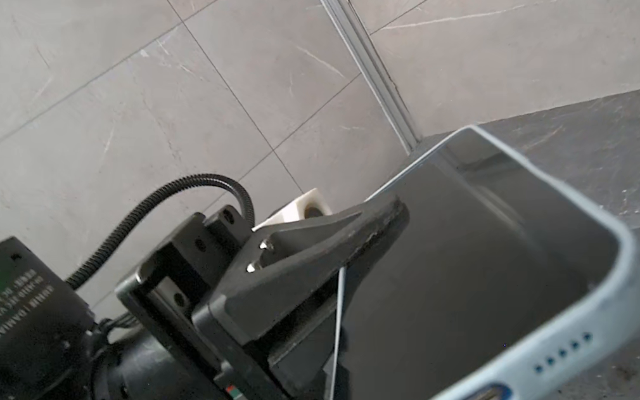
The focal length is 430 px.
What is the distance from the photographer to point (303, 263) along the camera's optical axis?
0.545 ft

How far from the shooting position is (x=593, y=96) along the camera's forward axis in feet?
2.009

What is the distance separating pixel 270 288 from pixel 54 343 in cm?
10.8

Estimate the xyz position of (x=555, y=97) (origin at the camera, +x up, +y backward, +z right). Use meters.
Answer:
(0.152, -0.658, 0.379)

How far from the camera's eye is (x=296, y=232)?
7.77 inches

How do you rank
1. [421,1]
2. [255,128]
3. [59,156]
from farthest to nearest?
[255,128] > [421,1] > [59,156]

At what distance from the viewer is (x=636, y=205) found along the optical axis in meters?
0.381

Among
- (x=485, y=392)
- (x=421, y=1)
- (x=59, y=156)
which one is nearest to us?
(x=485, y=392)

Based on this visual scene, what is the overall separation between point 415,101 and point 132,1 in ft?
1.789

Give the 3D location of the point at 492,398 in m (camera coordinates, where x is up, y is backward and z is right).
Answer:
(-0.034, -0.073, 0.031)

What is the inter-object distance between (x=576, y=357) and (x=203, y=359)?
143mm

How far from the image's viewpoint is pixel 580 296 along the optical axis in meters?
0.072

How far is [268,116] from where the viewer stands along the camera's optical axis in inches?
32.84

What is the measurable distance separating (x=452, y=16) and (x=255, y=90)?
37.4 cm

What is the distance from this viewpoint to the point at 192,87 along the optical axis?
77.3 centimetres

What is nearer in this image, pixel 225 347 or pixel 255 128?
pixel 225 347

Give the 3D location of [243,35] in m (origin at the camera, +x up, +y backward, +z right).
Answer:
(0.280, -0.818, -0.136)

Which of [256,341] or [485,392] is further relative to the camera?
[256,341]

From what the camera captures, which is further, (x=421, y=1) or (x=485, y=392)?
(x=421, y=1)

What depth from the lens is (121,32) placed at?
728 mm

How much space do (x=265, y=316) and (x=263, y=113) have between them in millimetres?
701

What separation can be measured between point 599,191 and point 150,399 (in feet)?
1.484

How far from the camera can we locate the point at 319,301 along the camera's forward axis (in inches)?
6.77
